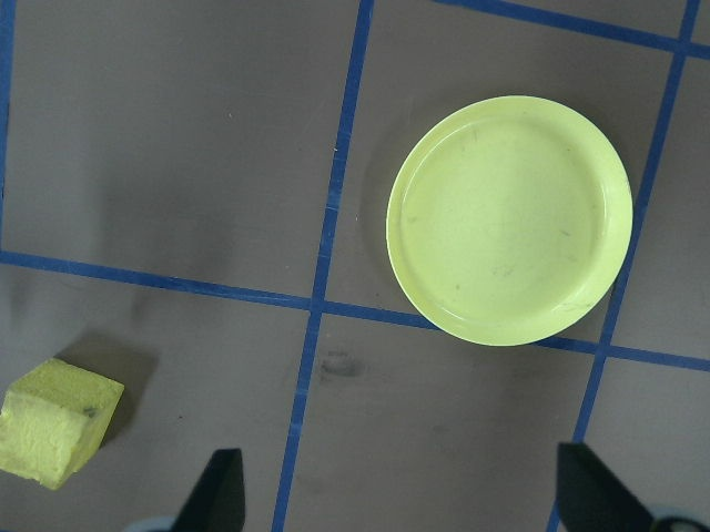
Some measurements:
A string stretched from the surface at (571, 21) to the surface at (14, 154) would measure 0.41 m.
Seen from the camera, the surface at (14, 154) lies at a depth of 0.36 m.
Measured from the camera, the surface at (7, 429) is 0.34 m away.
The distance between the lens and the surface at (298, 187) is 0.38 m.
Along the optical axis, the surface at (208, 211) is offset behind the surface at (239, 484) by 0.24 m.
